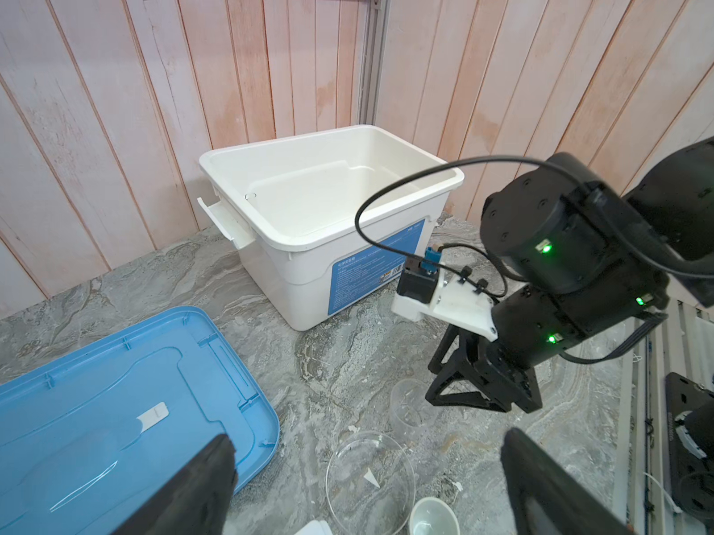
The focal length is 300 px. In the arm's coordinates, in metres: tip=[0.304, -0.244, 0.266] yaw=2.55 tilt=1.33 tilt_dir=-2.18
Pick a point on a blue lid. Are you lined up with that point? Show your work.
Blue lid: pixel (68, 444)
Going straight down, the gripper lands: below the image
Offset right in the image ≈ -0.277 m
Offset up in the image ≈ 0.090 m
Image right, in the arm's axes = (cos(yaw), sin(yaw)) = (cos(2.55), sin(2.55)) = (-0.830, 0.558)
Image up, in the arm's axes = (-sin(yaw), cos(yaw)) = (-0.558, -0.830)
Move = offset right * image right + offset up * image up = -0.277 * (-0.830, 0.558) + 0.090 * (-0.558, -0.830) = (0.180, -0.229) m
Goal = tip + move = (0.304, -0.244) + (0.180, -0.229) = (0.484, -0.473) m
Distance to move = sqrt(0.180^2 + (-0.229)^2) = 0.291 m
Lined up (within 0.02 m)? 0.291 >= 0.02, so no
